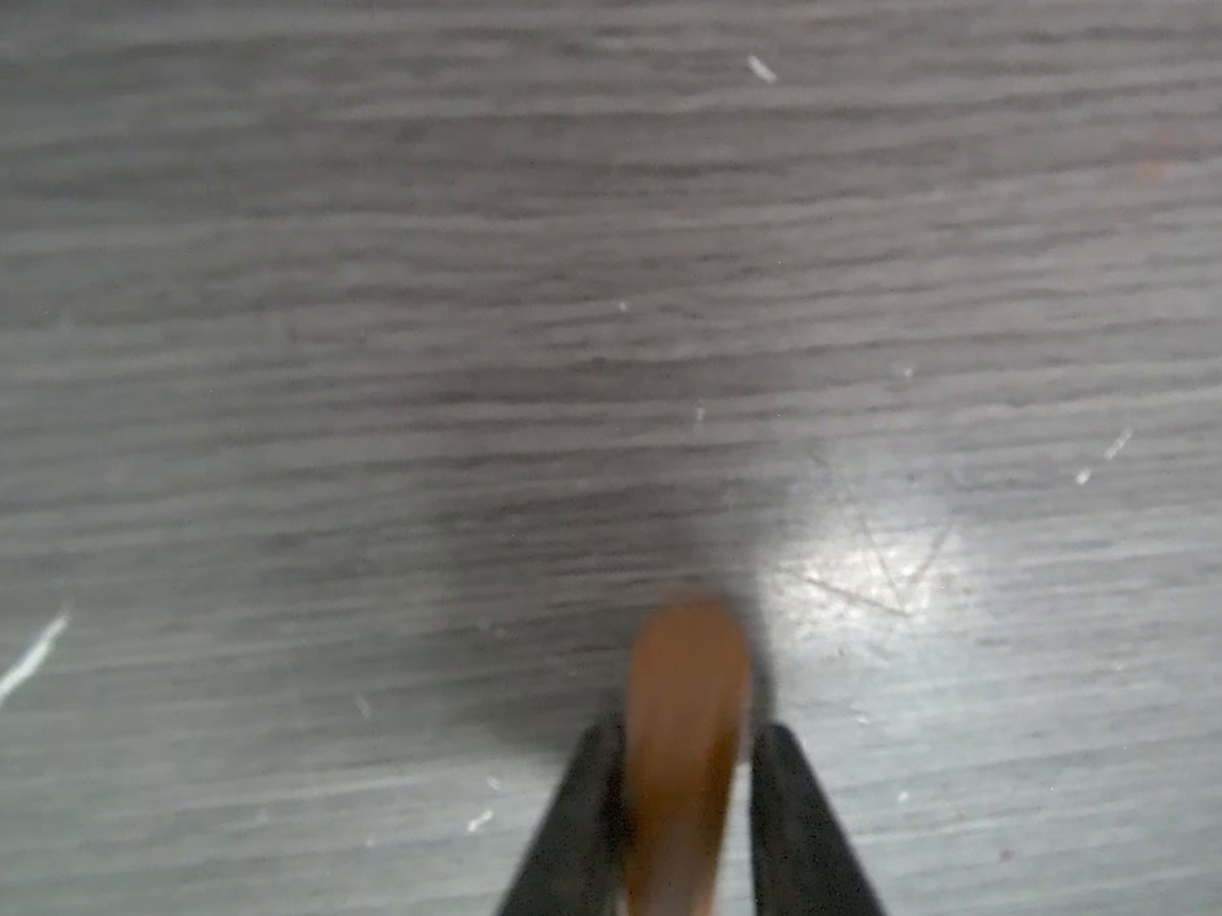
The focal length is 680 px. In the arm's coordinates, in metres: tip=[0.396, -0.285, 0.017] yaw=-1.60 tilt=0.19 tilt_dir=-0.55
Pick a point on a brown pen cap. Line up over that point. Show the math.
Brown pen cap: at (680, 749)
Spot straight below the gripper: (677, 774)
Error right in the picture ≈ 0.001 m
Error up in the picture ≈ 0.011 m
Picture right, in the arm's axes = (cos(yaw), sin(yaw)) = (cos(-1.60), sin(-1.60)) = (-0.029, -1.000)
Picture up, in the arm's axes = (-sin(yaw), cos(yaw)) = (1.000, -0.029)
Move = error right × picture right + error up × picture up = 0.001 × (-0.029, -1.000) + 0.011 × (1.000, -0.029) = (0.011, -0.001) m
Goal = tip + move = (0.396, -0.285) + (0.011, -0.001) = (0.407, -0.286) m
Length of the move = √(0.011² + (-0.001)²) = 0.011 m
Lined up before the move (within 0.02 m)? 0.011 < 0.02, so yes
